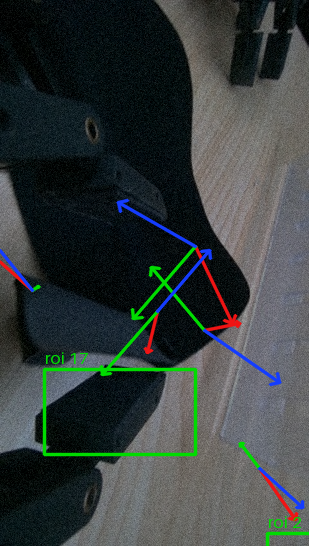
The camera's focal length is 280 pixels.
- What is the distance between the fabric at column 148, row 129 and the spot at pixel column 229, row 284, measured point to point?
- 12.8 cm.
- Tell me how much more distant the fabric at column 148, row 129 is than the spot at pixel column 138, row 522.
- 5.2 cm.
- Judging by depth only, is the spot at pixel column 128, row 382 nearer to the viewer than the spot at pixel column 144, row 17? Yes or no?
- Yes.
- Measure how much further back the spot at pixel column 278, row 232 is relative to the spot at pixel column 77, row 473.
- 20.8 cm.
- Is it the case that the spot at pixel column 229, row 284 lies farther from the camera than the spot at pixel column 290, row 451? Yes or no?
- Yes.
